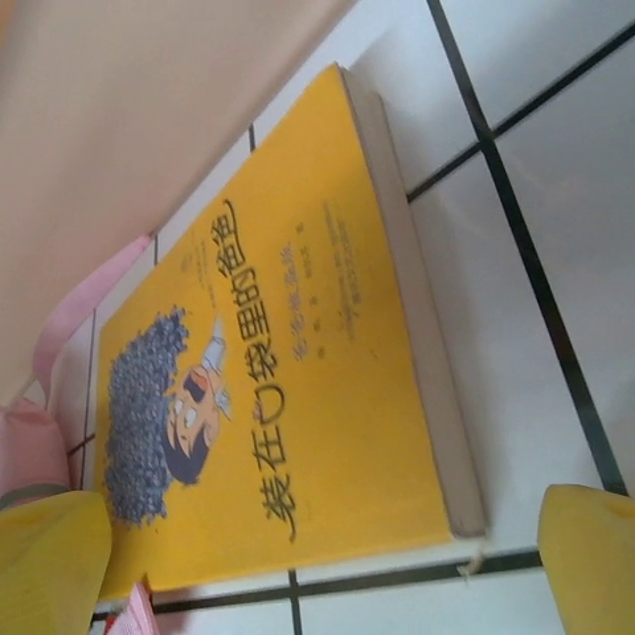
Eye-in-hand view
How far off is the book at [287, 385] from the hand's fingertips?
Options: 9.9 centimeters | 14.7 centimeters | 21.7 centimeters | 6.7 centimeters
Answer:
6.7 centimeters
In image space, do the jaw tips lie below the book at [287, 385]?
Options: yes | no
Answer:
yes
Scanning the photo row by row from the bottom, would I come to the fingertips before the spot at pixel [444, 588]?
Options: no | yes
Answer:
no
